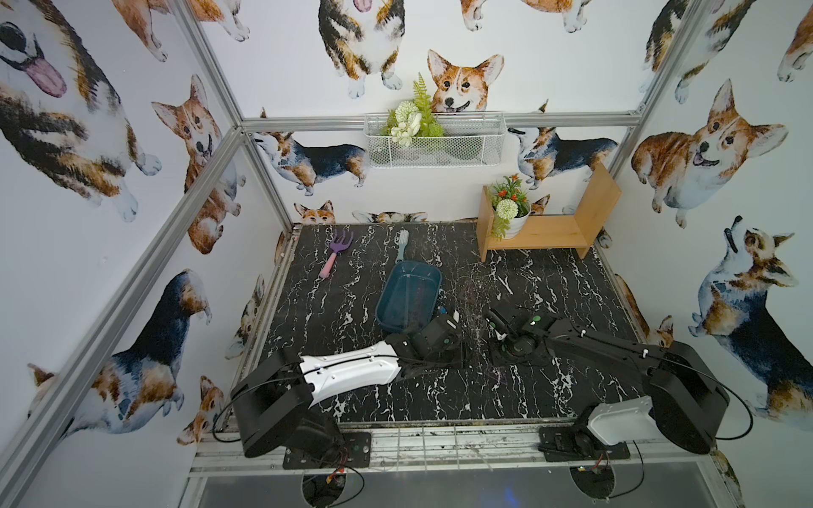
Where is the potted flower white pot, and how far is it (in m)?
(511, 204), 0.961 m
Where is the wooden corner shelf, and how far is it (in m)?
(593, 205), 1.076 m
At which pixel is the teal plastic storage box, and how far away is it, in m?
(409, 295), 1.029 m
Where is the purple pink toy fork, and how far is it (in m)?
(337, 246), 1.175 m
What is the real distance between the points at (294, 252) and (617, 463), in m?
1.136
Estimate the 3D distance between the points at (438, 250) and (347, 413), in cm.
59.7
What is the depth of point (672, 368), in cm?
49.0
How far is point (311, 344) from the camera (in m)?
0.930
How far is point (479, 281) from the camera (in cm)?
107.1
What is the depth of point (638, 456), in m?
0.734
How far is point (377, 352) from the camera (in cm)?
56.6
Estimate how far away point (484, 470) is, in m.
0.735
